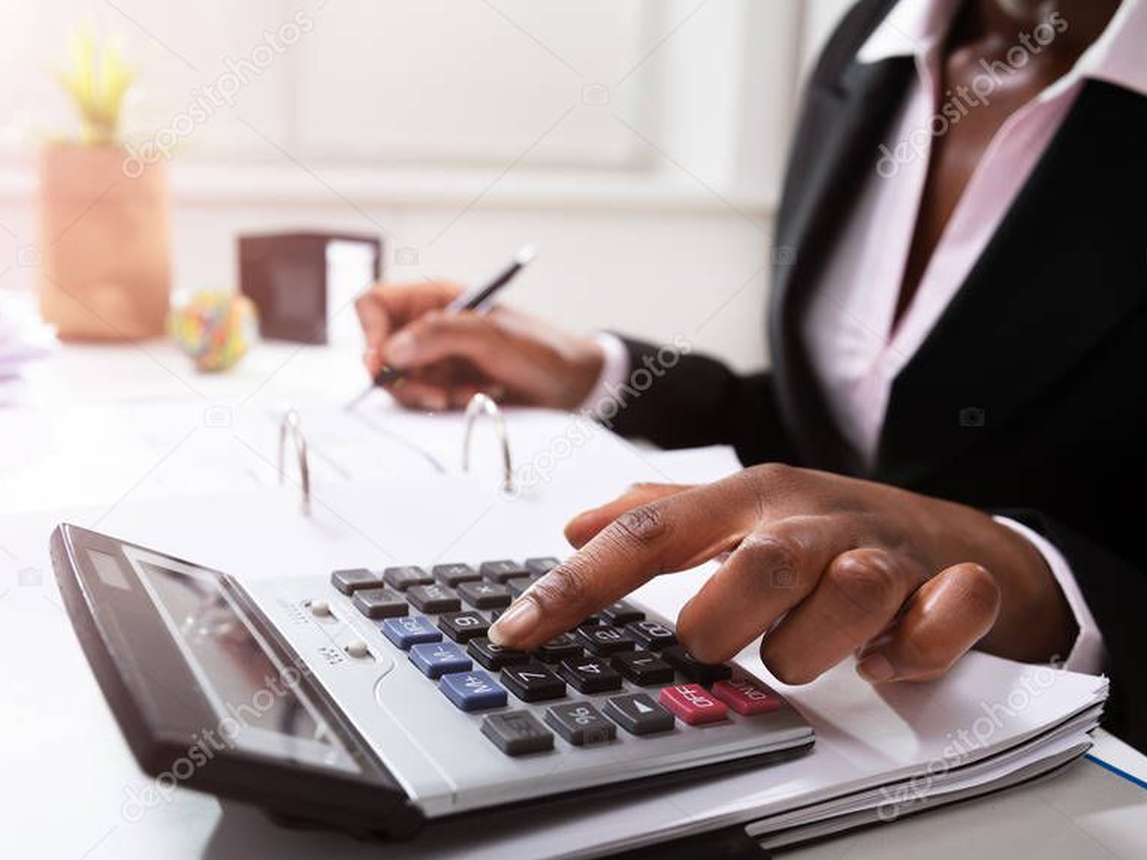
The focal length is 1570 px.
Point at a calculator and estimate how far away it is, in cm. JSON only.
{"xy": [400, 688], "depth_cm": 41.8}
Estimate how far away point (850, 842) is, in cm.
41.3
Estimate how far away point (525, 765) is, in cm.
39.0
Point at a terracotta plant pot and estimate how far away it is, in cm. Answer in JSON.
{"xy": [102, 244], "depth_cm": 87.6}
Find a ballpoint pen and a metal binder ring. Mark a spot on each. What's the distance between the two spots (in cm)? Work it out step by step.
Ballpoint pen: pixel (459, 305), depth: about 78.4 cm
Metal binder ring: pixel (301, 450), depth: about 55.3 cm
Offset in the image plane: about 9.2 cm
Depth offset = 78.4 - 55.3 = 23.1 cm
Total distance = sqrt(offset in the image plane^2 + depth offset^2) = sqrt(9.2^2 + 23.1^2) = 24.9 cm
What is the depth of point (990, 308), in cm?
67.8
